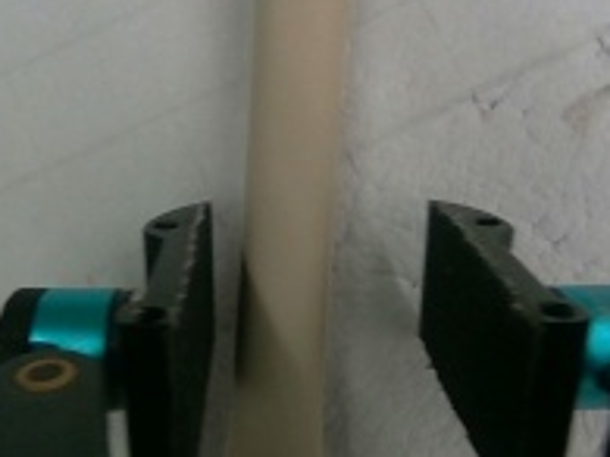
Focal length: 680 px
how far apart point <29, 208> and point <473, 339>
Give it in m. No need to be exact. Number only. 0.08
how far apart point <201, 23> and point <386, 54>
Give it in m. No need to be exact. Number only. 0.03
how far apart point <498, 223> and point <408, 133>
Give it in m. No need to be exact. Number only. 0.03
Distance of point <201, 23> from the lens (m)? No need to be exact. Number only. 0.12
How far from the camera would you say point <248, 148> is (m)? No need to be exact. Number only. 0.11
